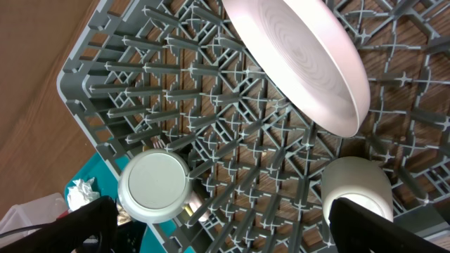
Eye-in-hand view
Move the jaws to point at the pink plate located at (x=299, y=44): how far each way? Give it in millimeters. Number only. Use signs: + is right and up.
87, 47
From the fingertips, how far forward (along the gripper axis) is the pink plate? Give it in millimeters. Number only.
207
